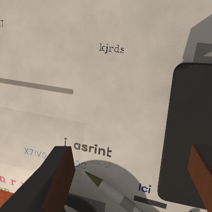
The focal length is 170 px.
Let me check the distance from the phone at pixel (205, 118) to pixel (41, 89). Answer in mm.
178 millimeters
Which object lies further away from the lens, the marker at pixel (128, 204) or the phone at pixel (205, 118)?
the marker
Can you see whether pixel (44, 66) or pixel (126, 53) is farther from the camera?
pixel (44, 66)
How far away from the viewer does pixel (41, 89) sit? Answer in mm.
209 millimeters
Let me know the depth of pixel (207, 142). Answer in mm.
156 millimeters
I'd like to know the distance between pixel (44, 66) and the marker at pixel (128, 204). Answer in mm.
184 millimeters
